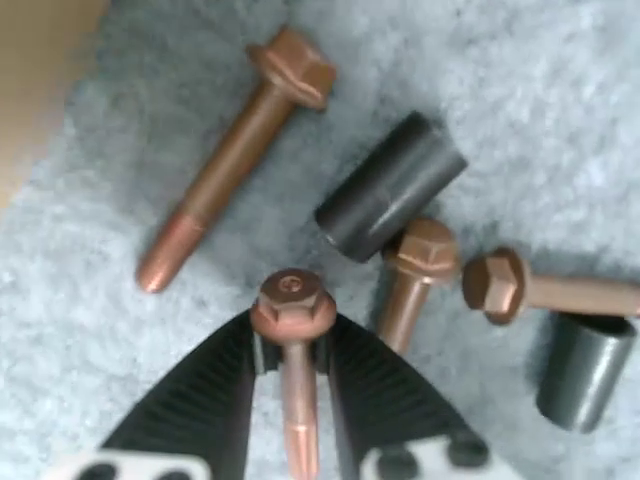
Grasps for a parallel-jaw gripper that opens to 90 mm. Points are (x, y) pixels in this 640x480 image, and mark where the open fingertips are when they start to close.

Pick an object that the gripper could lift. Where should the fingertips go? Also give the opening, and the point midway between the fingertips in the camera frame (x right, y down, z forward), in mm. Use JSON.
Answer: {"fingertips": [[163, 131], [274, 218]], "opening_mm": 34, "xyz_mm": [-24, -16, 112]}

